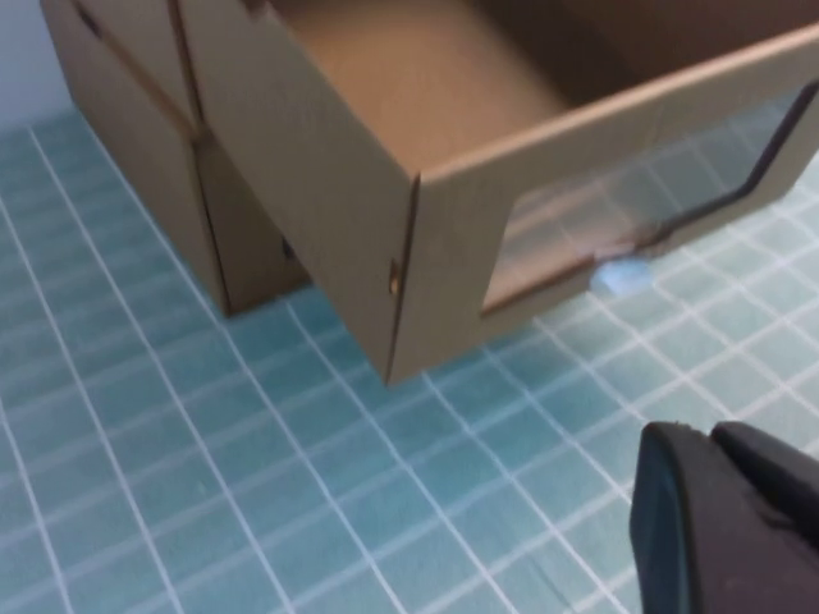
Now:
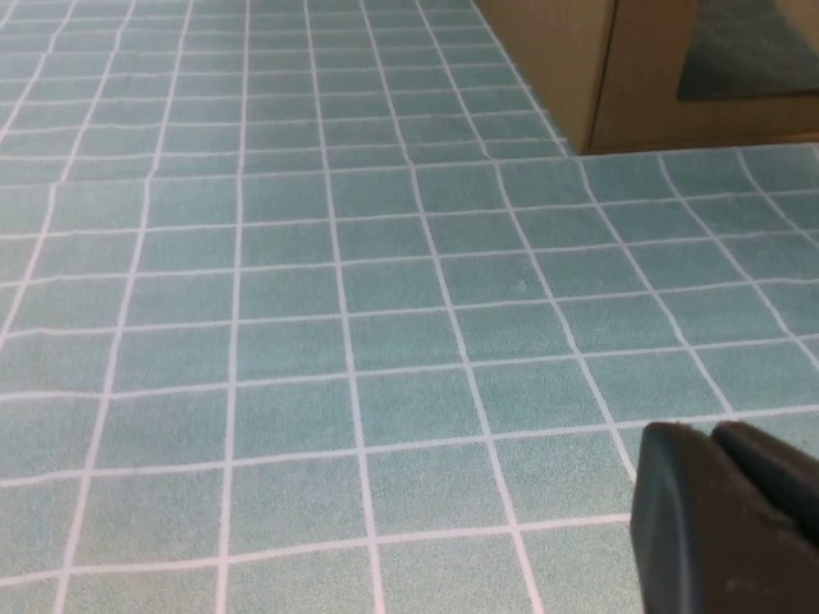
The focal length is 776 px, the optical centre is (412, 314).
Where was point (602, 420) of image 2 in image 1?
[280, 604]
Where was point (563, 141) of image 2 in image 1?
[209, 303]
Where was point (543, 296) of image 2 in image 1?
[219, 491]
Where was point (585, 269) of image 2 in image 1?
[249, 450]
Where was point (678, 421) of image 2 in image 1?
[335, 581]
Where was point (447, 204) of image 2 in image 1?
[122, 415]
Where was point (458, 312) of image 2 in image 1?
[156, 540]
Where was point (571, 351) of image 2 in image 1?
[249, 542]
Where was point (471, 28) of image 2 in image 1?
[102, 176]
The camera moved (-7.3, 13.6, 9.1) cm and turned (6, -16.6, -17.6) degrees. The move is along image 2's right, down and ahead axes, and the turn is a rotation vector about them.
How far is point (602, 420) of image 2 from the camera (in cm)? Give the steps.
Same point in image 1: (280, 604)
Lens distortion: small
With the camera's turn undone = (280, 604) rotated by (-6, 16.6, 17.6) degrees = (406, 671)
Shift in y = 671 - 420 = 251 px
Pixels from centre = 671 - 314 = 357 px
Depth = (focal length * move down - pixels from centre * move ahead) / shift = (776 * 13.6 - 357 * 9.1) / 251 = (10553.6 - 3248.7) / 251 = 7304.9 / 251 = 29.1 cm
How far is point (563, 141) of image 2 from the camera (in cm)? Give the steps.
Same point in image 1: (209, 303)
Lens distortion: small
With the camera's turn undone = (209, 303) rotated by (-6, 16.6, 17.6) degrees = (435, 358)
Shift in y = 358 - 141 = 217 px
Pixels from centre = 358 - 314 = 44 px
Depth = (focal length * move down - pixels from centre * move ahead) / shift = (776 * 13.6 - 44 * 9.1) / 217 = (10553.6 - 400.4) / 217 = 10153.2 / 217 = 46.8 cm
